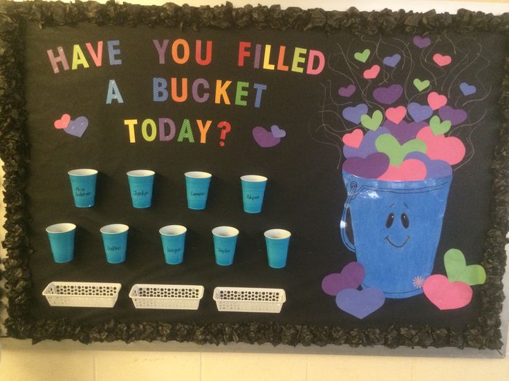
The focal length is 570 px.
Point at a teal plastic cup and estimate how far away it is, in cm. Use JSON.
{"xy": [61, 241], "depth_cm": 173.5}
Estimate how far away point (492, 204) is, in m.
1.779
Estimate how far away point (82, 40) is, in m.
1.699
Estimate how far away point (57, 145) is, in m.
1.744
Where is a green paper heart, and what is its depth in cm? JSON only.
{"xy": [398, 148], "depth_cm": 175.8}
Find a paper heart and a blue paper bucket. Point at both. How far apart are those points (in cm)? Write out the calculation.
Paper heart: at (447, 292), depth: about 181.5 cm
Blue paper bucket: at (394, 230), depth: about 177.8 cm
Offset across the image: about 26.8 cm
Depth offset = 181.5 - 177.8 = 3.7 cm
Total distance = sqrt(offset across the image^2 + depth offset^2) = sqrt(26.8^2 + 3.7^2) = 27.1 cm
